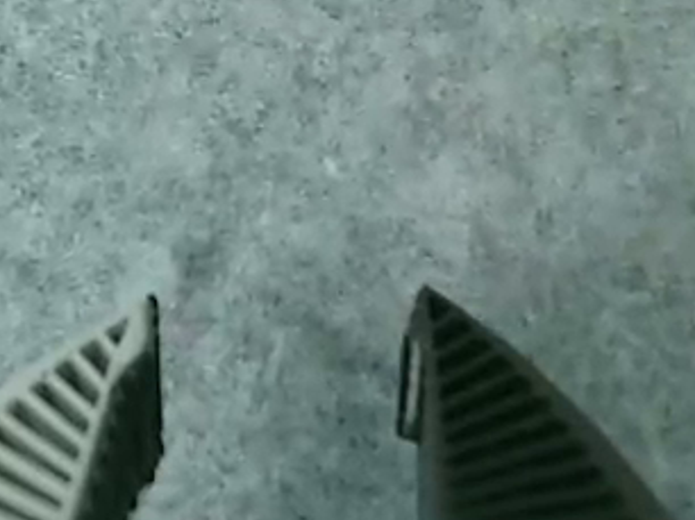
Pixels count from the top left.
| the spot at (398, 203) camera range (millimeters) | 187 |
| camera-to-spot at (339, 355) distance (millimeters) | 181 |
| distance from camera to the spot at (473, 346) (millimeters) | 125 |
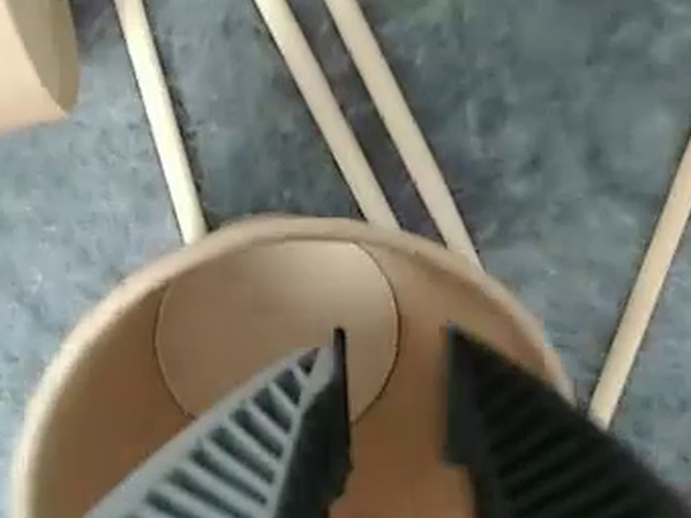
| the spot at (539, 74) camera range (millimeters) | 200 |
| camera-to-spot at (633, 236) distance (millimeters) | 203 |
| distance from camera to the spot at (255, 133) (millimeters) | 206 |
